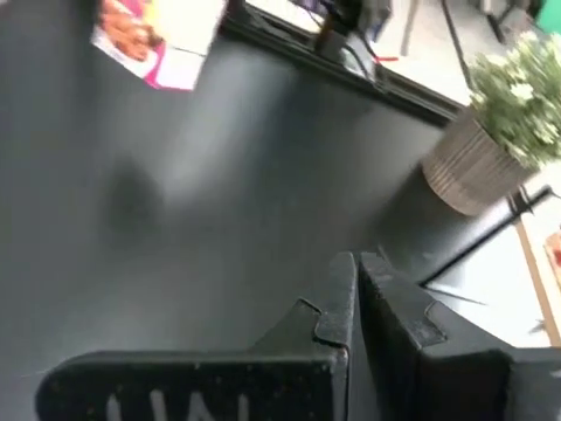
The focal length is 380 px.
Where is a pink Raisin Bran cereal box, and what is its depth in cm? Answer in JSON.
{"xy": [154, 34], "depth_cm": 30.2}
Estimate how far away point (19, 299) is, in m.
0.266
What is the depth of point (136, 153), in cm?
37.8
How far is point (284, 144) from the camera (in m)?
0.477
